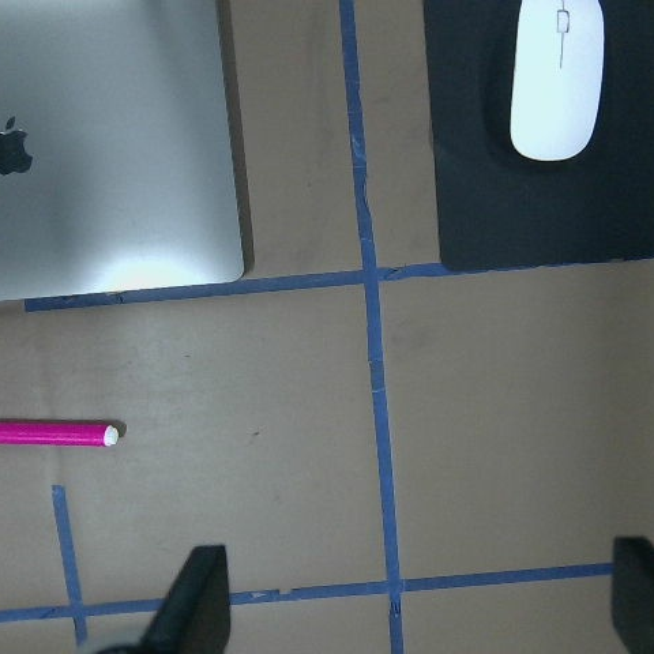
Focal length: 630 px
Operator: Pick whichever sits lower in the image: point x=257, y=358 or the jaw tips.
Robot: the jaw tips
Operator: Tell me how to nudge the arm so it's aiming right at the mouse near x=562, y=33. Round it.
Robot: 11cm to the right, 22cm up
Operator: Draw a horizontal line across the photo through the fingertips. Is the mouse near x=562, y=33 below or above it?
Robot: above
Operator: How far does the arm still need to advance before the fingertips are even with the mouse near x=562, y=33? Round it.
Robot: ~28cm
